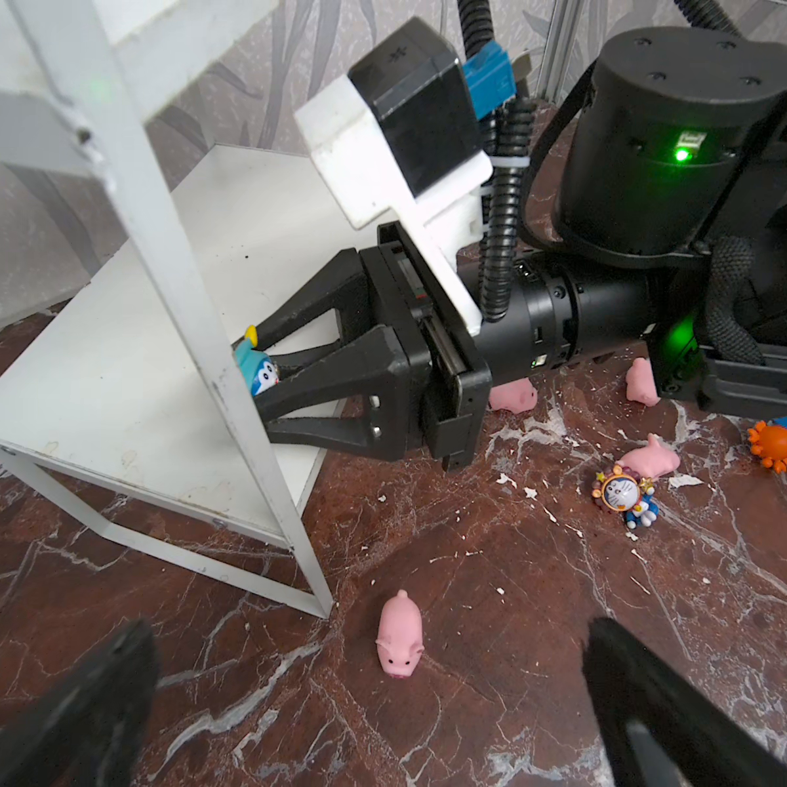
Query: Two claims: the pink pig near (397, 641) is to the left of the orange figurine, or the pink pig is to the right of the orange figurine, from the camera's view. Which direction appears in the true claim: right or left?
Result: left
Query: Which border of the image, left or right, is farther from the orange figurine?
Result: left
